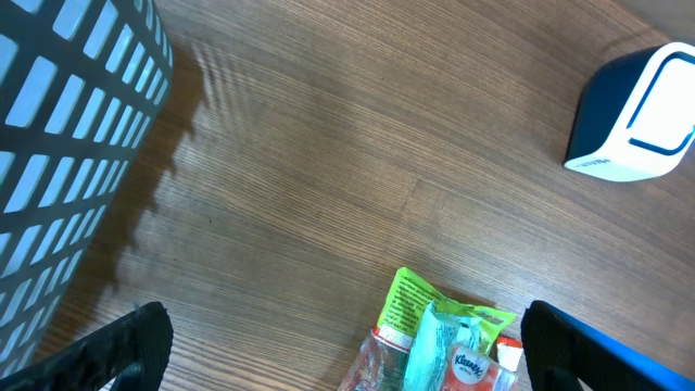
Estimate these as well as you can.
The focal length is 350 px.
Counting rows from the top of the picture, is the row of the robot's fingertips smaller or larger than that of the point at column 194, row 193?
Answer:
larger
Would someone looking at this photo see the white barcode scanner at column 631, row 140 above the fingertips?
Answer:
yes
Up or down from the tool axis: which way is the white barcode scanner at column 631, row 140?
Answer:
down
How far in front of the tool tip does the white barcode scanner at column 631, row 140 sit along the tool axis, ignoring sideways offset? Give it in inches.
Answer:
~9.7 in
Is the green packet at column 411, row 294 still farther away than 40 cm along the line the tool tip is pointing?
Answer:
no
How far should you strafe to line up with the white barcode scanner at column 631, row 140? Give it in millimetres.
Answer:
264 mm right
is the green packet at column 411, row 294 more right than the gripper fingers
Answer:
yes
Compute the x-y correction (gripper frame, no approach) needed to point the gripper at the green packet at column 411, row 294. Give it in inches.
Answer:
2.3 in right, 6.3 in down
